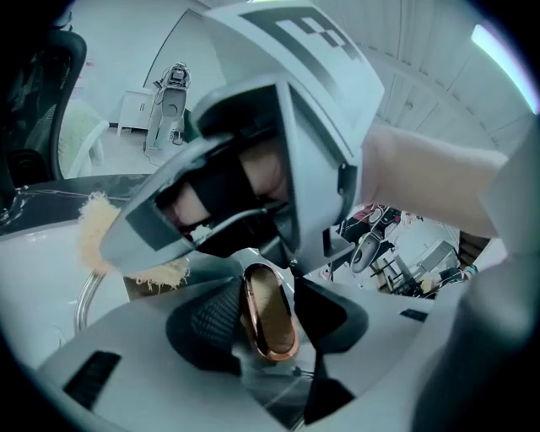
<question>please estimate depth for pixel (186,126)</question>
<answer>Close to 211.2 centimeters.</answer>
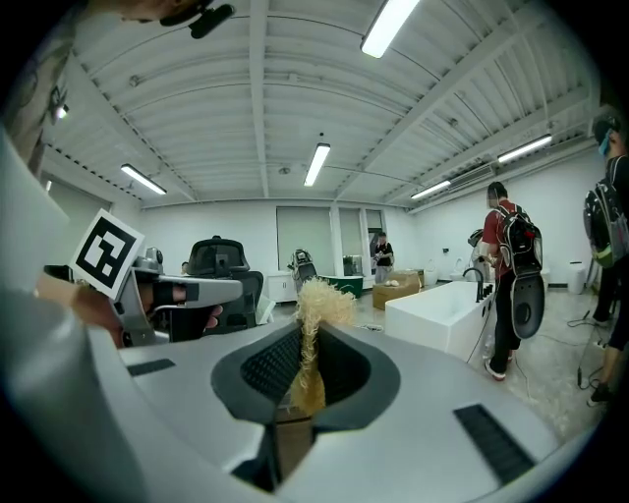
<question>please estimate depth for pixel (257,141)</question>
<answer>Close to 181.8 centimeters.</answer>
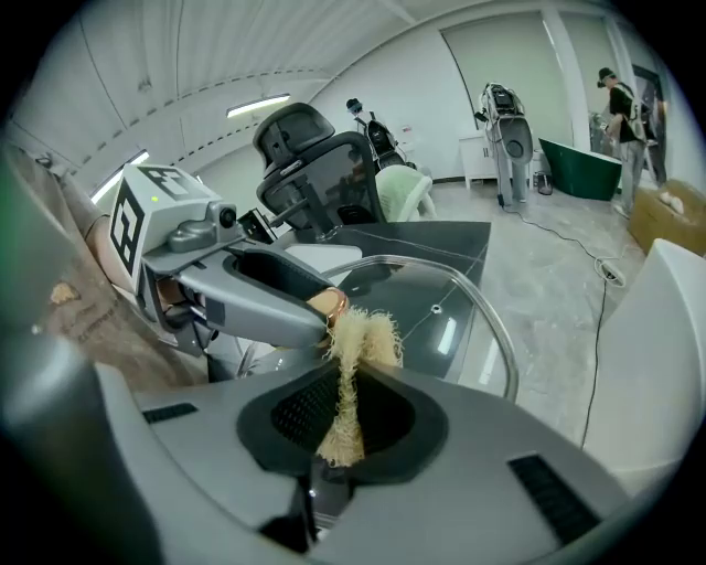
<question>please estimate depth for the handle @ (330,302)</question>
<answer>Close to 12.4 centimeters.</answer>
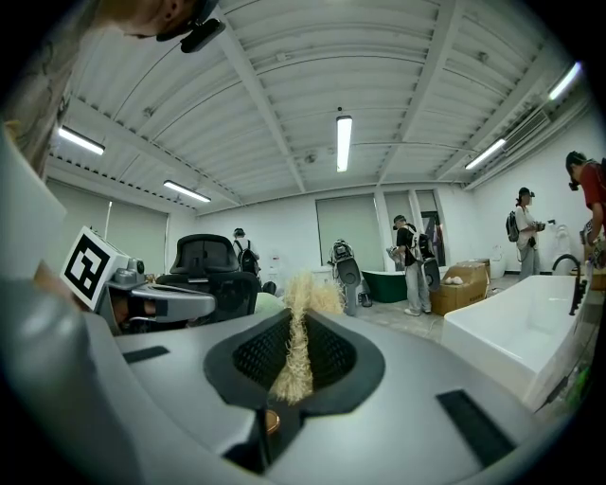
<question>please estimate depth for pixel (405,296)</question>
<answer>Close to 250.4 centimeters.</answer>
